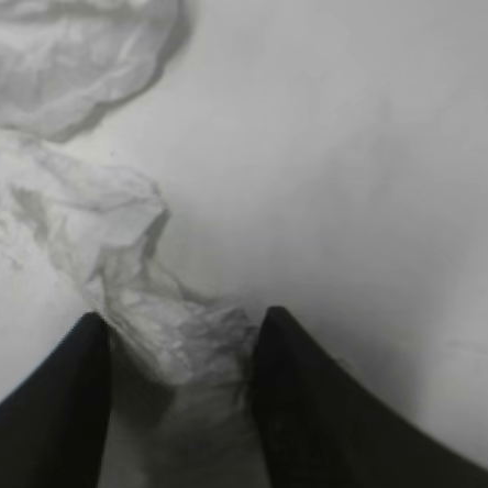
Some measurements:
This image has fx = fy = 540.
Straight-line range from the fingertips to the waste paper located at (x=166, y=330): 9 millimetres.
